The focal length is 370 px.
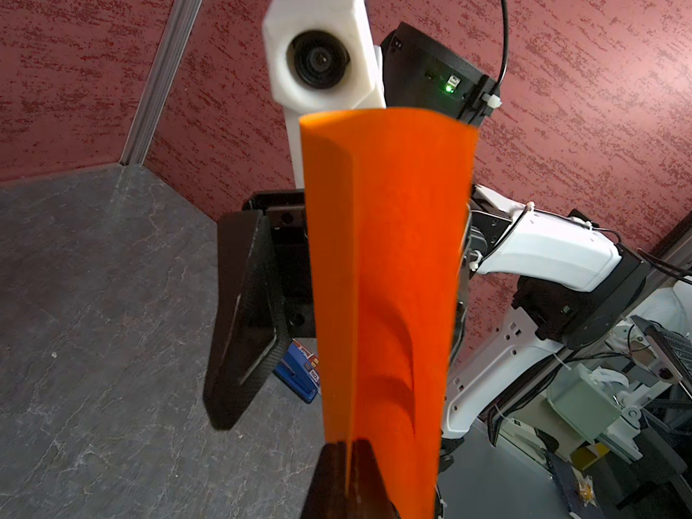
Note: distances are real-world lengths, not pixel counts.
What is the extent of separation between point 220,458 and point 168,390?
11.0 centimetres

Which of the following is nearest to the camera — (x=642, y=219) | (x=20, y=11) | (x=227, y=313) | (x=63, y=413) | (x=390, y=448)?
(x=390, y=448)

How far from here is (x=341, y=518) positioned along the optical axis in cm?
7.3

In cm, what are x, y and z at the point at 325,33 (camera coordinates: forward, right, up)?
(11.9, -0.7, 6.9)

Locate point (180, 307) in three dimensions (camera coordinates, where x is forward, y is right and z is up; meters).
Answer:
(0.621, -0.275, -0.074)

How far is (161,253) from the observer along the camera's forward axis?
26.98 inches

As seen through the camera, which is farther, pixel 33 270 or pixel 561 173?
pixel 561 173

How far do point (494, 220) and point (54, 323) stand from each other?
539mm

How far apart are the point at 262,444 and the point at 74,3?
67.2cm

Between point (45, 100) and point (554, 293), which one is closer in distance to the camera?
point (554, 293)

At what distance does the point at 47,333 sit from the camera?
468 millimetres

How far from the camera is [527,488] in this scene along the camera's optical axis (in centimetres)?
79.7

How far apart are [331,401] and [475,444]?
838mm

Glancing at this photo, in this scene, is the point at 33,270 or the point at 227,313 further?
the point at 33,270

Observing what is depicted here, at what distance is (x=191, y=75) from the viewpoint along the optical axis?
789mm

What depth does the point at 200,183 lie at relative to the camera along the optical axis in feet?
2.85

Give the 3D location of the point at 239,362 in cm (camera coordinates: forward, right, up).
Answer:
(12.5, -3.5, -3.2)

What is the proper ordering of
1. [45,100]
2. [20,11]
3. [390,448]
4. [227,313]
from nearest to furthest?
[390,448], [227,313], [20,11], [45,100]

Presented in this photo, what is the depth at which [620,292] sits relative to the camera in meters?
0.40

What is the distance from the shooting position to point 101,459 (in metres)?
0.41

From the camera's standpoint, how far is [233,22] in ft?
2.41

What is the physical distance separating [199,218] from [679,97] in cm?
94.3

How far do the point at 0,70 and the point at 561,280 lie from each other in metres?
0.78
